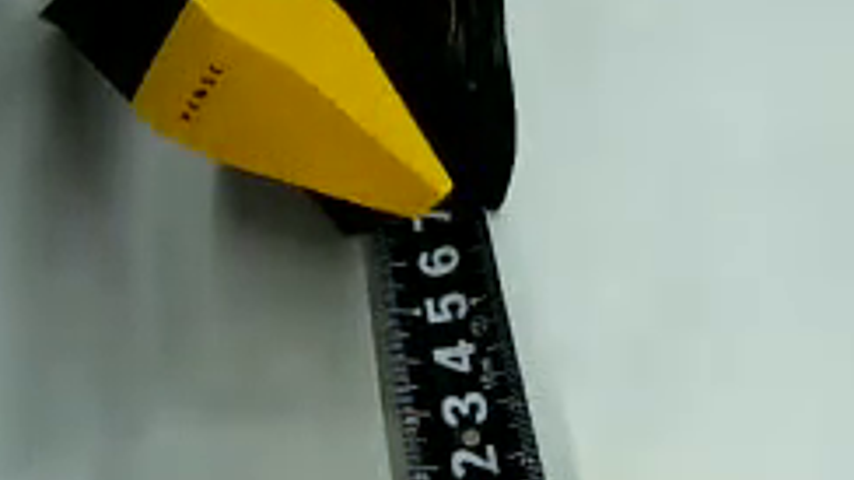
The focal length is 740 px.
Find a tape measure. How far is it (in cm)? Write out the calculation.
Position in the image: (453, 373)
Edge pixels: (391, 415), (524, 385)
Size in pixels = √((524 − 391)² + (415 − 385)²) = 136 px
Actual size ≈ 2.3 cm
Depth = focal length × actual size / size in pixels = 740 × 2.3 / 136 = 12.5 cm
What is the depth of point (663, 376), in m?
0.145
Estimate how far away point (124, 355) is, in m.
0.153
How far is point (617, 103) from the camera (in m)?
0.181
